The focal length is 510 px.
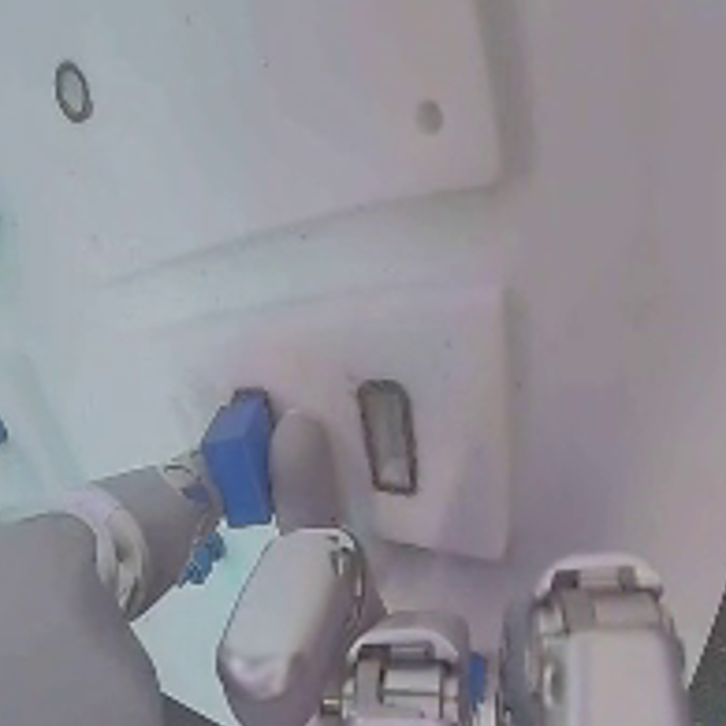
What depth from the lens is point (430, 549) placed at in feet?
0.43

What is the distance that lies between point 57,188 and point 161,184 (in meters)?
0.04

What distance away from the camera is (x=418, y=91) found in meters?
0.08

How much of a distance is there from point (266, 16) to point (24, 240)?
11.0 centimetres

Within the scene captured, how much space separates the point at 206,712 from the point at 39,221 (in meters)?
0.25

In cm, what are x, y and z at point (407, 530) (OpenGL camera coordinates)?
(1.1, -3.2, -12.2)

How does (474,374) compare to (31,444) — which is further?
(31,444)

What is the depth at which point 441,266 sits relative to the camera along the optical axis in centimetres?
10.0

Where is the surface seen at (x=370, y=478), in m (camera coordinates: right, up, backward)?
(0.002, -0.021, -0.120)

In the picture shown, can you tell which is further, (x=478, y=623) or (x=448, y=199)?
(x=478, y=623)

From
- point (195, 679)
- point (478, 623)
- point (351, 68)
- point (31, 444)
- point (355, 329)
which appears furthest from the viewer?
point (195, 679)

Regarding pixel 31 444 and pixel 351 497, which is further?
pixel 31 444

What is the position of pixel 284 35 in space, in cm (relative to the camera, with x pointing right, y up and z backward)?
(-1.1, 4.6, -8.6)

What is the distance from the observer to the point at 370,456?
117mm

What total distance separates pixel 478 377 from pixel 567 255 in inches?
0.96

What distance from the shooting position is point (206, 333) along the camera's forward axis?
0.13 metres

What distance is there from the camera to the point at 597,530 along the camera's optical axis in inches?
4.22

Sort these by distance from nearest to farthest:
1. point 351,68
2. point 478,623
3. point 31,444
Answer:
1. point 351,68
2. point 478,623
3. point 31,444

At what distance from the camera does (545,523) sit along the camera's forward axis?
11.3 centimetres

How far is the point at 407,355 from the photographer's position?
0.10m

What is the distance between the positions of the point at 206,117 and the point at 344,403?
5.6cm

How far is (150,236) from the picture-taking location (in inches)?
4.57

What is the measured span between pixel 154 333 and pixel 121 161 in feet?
0.14
